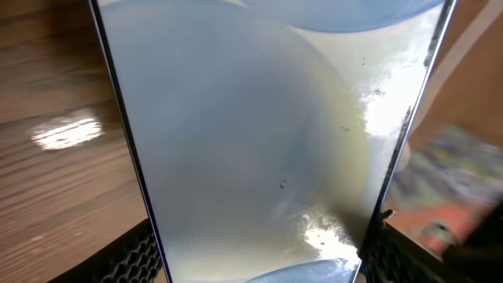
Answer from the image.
[request] Which way should you move, and how far in each direction, so you point directly at the phone @ (269,86) in meters?
[reply] 0.005 m right, then 0.056 m up
